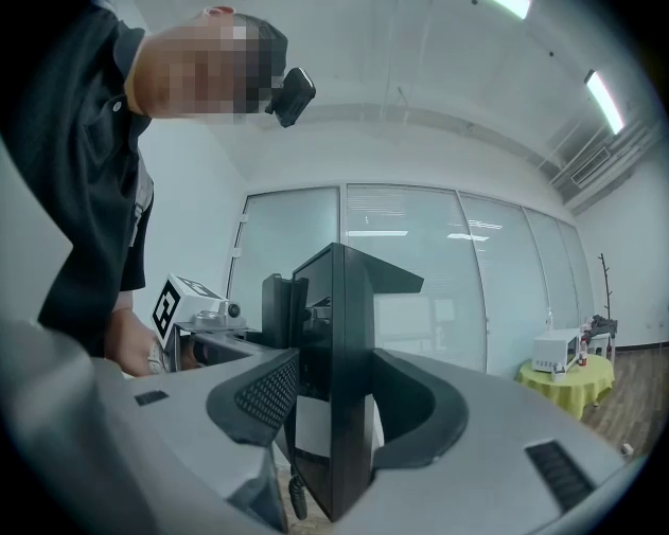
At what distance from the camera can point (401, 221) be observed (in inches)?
47.30

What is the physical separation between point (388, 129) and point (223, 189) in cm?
192.3

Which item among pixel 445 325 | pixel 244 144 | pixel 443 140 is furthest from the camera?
pixel 443 140

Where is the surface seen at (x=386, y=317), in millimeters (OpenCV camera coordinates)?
(346, 332, 1014)

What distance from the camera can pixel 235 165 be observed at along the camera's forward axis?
1191 mm

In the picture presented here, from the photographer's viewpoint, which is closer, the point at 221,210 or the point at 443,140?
the point at 221,210

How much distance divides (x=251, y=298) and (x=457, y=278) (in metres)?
1.56

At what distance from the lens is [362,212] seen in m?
1.25

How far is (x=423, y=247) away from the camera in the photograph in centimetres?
113.2

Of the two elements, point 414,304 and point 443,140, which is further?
point 443,140

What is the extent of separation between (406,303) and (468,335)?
555 mm

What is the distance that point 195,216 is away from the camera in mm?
844

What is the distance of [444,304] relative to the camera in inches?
39.51

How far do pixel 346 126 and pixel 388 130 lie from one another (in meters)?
0.52

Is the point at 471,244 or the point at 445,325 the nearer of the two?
the point at 445,325

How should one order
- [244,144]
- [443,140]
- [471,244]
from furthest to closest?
[443,140] → [244,144] → [471,244]

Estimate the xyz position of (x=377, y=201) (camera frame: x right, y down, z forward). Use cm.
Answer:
(36.5, -55.2, 126.6)

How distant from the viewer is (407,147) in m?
1.42

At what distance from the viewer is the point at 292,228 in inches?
48.56

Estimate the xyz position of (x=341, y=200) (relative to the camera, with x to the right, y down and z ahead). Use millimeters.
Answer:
(61, -552, 1265)

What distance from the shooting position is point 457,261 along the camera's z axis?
1.08 m

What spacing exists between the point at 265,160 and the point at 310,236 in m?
1.14

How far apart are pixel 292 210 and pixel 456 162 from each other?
6.090 ft
